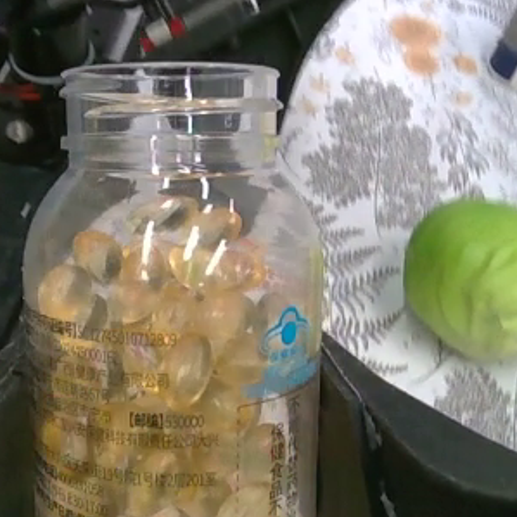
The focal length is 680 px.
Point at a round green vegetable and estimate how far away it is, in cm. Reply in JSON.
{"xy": [490, 280], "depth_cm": 35.4}
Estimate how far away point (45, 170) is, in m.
0.50
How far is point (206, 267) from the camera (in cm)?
9.7
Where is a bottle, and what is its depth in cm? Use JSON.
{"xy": [175, 253], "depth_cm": 9.7}
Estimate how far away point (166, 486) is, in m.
0.10
